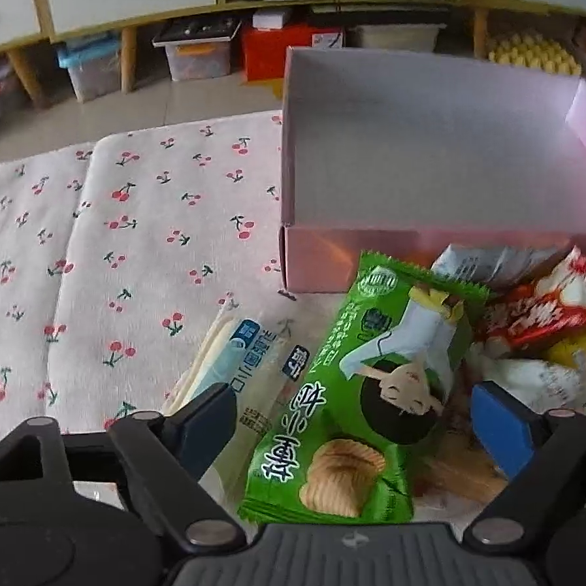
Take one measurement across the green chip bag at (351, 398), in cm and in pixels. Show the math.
Actual span ≈ 4.6 cm
Edge pixels: (304, 382), (435, 427)
Apparent span = √((435 − 304)² + (427 − 382)²) = 139 px
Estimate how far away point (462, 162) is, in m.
0.33
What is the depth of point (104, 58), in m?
0.90
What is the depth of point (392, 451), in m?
0.15
